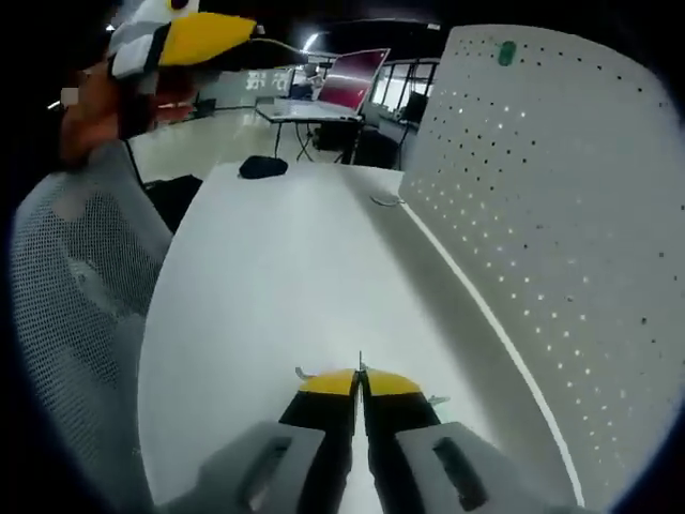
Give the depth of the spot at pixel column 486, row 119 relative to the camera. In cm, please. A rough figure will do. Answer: About 21 cm.
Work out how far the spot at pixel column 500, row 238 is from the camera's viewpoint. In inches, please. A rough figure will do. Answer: Roughly 9 in from the viewpoint.
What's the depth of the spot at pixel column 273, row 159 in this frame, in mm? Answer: About 411 mm.
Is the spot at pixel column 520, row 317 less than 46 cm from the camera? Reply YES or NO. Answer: YES
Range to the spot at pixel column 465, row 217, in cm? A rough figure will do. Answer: It's about 28 cm away.
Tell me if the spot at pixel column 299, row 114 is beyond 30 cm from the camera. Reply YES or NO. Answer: YES
